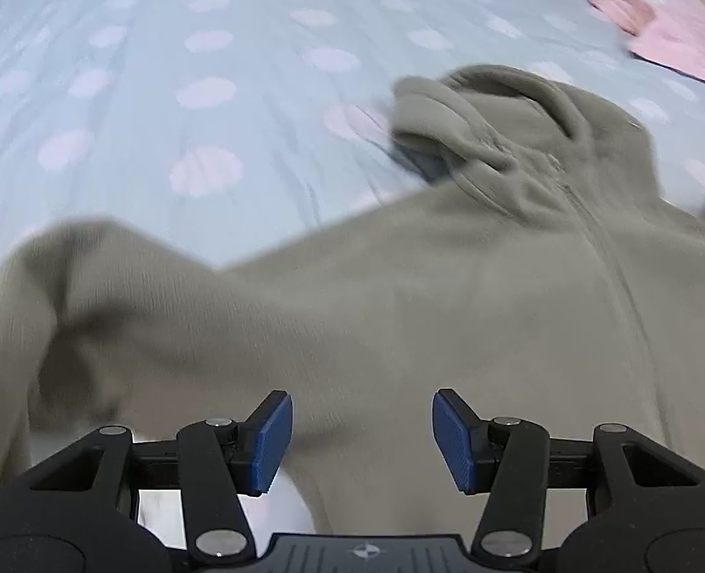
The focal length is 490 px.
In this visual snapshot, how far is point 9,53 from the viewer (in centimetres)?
61.6

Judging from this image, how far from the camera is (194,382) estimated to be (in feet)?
0.887

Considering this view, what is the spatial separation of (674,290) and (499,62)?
0.449 meters

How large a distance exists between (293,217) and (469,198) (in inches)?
6.24

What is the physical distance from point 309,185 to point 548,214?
8.96 inches

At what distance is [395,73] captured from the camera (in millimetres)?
595

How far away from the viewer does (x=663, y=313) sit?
1.191 ft

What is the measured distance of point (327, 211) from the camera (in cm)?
43.7

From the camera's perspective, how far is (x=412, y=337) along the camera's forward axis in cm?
32.3

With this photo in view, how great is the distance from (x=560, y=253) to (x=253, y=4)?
0.660 meters

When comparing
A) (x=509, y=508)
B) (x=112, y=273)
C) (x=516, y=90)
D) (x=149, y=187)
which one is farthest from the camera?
(x=516, y=90)

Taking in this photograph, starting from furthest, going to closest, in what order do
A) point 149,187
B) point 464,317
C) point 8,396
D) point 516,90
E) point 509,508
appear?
point 516,90 > point 149,187 > point 464,317 > point 8,396 > point 509,508

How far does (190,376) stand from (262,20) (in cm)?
62.3

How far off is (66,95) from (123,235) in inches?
17.41

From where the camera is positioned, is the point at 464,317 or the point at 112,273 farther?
the point at 464,317

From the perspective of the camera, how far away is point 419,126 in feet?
1.423

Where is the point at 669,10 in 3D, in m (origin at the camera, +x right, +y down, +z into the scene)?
(0.758, -0.666, 0.825)

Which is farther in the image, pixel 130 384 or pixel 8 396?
pixel 130 384

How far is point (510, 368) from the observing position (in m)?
0.328

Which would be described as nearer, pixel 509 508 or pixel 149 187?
pixel 509 508

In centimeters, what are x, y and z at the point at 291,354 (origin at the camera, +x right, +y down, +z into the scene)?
(-3.5, 3.8, 26.8)

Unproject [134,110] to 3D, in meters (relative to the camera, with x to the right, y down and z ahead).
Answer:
(-0.269, -0.212, 0.515)

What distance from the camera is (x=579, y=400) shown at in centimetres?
32.2
